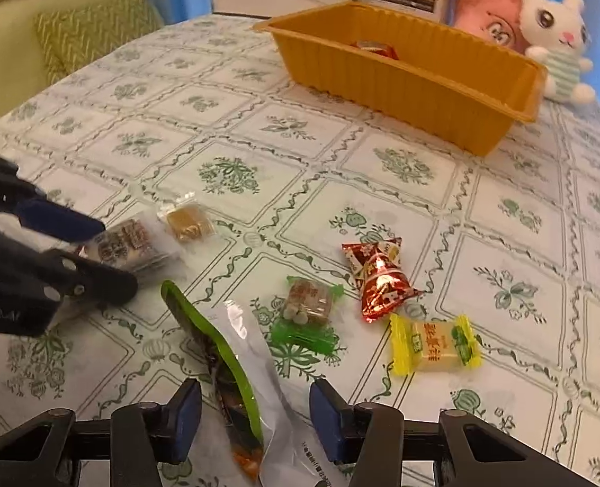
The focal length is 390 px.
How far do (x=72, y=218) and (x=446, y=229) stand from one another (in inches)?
8.93

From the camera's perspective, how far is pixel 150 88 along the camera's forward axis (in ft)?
1.30

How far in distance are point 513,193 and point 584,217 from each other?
7.6 cm

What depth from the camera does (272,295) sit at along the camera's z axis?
20.4cm

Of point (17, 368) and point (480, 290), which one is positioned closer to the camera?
point (17, 368)

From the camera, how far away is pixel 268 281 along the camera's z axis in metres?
0.21

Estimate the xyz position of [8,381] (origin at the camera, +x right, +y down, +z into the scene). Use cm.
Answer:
(-14.9, 6.7, 15.3)

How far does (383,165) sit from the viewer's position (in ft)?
0.97

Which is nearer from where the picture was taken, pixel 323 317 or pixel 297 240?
pixel 323 317

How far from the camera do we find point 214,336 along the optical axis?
0.13m

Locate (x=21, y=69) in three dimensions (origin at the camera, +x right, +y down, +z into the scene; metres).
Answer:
(-0.883, -0.618, 0.981)

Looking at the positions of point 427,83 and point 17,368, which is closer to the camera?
point 17,368

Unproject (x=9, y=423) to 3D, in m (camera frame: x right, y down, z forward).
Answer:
(-0.138, 0.083, 0.137)

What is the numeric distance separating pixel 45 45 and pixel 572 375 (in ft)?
4.82

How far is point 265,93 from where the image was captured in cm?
38.1

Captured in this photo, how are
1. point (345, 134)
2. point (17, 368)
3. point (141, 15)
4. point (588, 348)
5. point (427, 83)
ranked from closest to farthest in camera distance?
point (17, 368)
point (588, 348)
point (427, 83)
point (345, 134)
point (141, 15)

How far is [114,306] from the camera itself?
192 millimetres

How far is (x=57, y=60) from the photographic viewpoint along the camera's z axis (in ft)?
3.34

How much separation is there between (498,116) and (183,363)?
284mm

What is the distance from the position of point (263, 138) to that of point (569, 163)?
31.6cm

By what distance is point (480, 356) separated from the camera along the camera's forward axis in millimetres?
173

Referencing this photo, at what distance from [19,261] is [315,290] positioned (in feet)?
0.43

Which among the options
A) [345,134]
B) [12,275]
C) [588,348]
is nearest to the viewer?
[12,275]
